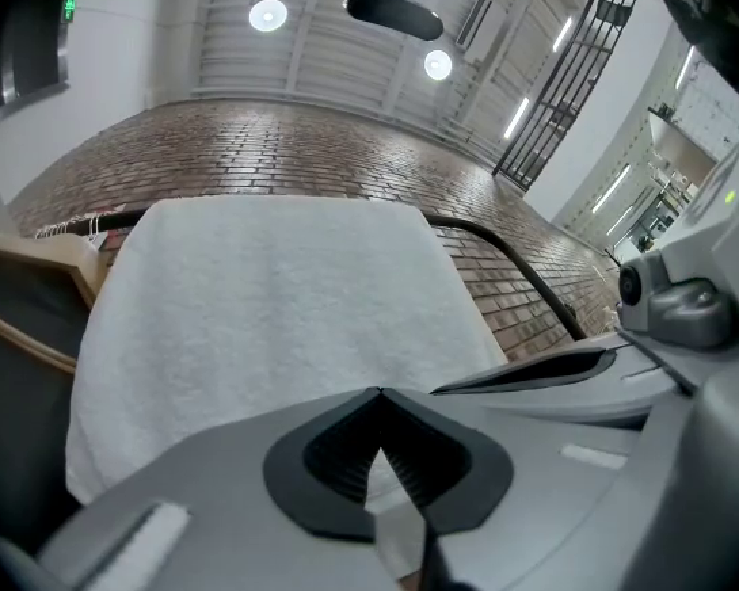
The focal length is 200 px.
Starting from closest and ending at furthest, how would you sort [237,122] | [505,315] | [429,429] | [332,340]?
1. [429,429]
2. [332,340]
3. [505,315]
4. [237,122]

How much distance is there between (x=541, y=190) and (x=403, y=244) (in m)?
3.528

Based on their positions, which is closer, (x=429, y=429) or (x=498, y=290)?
(x=429, y=429)

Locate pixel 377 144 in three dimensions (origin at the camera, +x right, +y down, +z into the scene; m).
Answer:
(0.059, -1.343, 1.565)

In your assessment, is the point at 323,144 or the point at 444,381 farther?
the point at 323,144

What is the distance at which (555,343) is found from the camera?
59.4cm

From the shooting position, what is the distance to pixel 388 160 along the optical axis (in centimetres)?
129.3

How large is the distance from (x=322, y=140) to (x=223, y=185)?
95.9 cm

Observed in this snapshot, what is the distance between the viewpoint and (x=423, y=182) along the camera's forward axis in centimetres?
121.4

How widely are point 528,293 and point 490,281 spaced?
230 millimetres

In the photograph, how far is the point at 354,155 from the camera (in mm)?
1165

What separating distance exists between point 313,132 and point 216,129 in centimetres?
71.9

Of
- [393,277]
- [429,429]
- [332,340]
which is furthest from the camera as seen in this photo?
[393,277]

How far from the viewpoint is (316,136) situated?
4.146 ft

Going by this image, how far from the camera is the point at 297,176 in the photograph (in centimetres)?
75.6

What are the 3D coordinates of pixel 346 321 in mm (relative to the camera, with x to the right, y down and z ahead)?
(-19, 22, 170)

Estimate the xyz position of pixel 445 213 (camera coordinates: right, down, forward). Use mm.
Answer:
(391, -427, 975)

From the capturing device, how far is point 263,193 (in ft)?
2.030

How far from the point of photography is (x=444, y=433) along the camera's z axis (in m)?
0.064

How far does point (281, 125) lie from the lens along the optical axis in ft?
4.204

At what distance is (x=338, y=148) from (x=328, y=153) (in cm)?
18.7

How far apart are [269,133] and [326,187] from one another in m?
0.873

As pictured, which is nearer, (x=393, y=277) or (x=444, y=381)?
(x=444, y=381)
